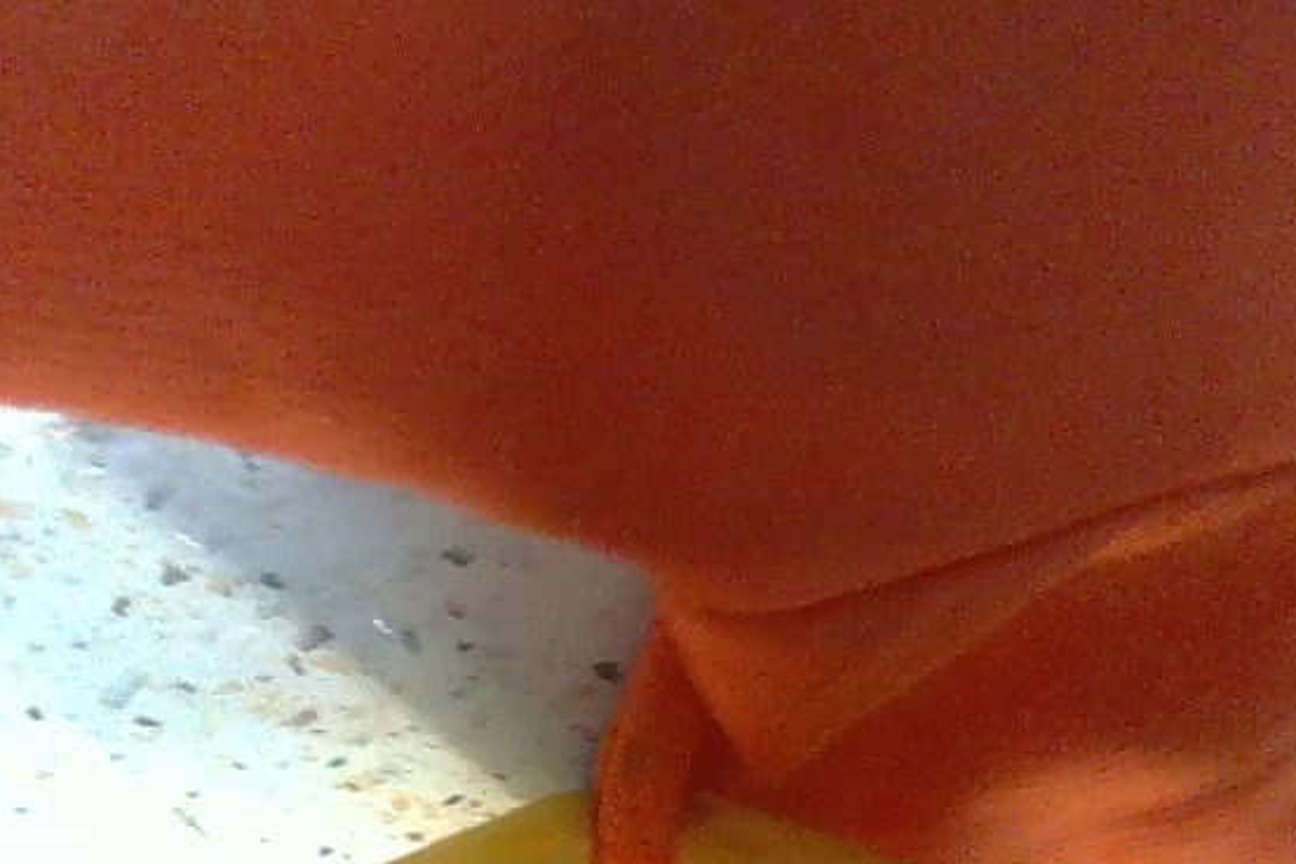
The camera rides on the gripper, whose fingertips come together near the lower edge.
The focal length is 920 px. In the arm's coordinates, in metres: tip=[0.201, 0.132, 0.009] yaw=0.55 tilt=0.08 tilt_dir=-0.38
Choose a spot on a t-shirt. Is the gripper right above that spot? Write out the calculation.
T-shirt: pixel (642, 233)
Where the gripper would land: (634, 839)
Offset right in the picture ~ 0.001 m
Offset up in the picture ~ 0.061 m
Picture right, in the arm's axes = (cos(yaw), sin(yaw)) = (cos(0.55), sin(0.55)) = (0.853, 0.523)
Picture up, in the arm's axes = (-sin(yaw), cos(yaw)) = (-0.523, 0.853)
Move = offset right * picture right + offset up * picture up = 0.001 * (0.853, 0.523) + 0.061 * (-0.523, 0.853) = (-0.031, 0.053) m
New position = tip + move = (0.201, 0.132) + (-0.031, 0.053) = (0.170, 0.185) m
Distance to move = sqrt((-0.031)**2 + 0.053**2) = 0.061 m
Lined up (within 0.02 m)? 0.061 >= 0.02, so no
